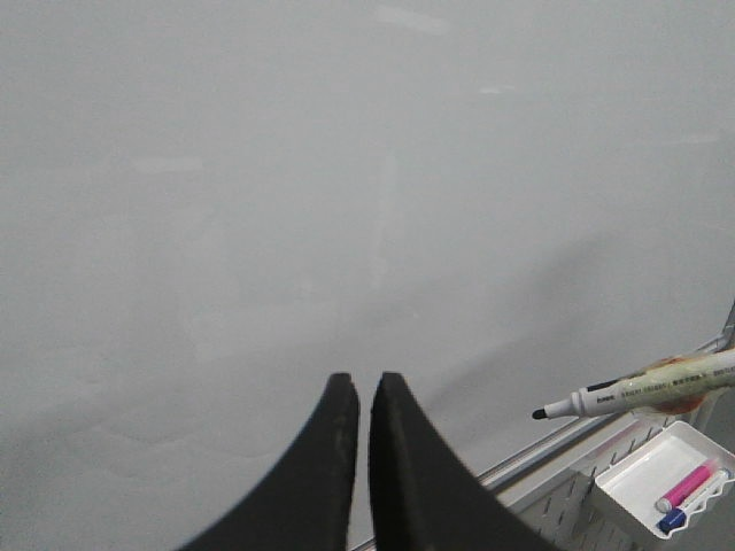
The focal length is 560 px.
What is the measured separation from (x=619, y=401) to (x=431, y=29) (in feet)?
0.627

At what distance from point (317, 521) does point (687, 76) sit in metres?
0.421

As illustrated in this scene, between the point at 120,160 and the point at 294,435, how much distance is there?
16.4cm

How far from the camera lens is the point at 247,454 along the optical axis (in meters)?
0.269

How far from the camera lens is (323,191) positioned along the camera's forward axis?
238 millimetres

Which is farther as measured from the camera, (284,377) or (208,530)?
(284,377)

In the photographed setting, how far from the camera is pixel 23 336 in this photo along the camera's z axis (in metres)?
0.186

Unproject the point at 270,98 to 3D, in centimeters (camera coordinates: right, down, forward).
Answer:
(-3.6, -5.7, 20.9)

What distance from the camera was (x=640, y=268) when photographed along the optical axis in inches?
18.12

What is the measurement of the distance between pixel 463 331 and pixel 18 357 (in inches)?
9.08

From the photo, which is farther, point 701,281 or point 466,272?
point 701,281

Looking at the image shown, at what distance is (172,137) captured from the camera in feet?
0.632

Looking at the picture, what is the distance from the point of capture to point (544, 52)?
0.292 meters

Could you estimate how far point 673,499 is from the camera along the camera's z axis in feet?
1.997

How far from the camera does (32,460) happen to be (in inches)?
8.07

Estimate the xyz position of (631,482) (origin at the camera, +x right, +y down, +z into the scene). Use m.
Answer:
(0.289, 0.253, 0.629)

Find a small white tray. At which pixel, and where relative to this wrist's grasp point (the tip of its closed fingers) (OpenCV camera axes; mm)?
[660, 476], offset (329, 219, 525)

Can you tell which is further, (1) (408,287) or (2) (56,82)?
(1) (408,287)
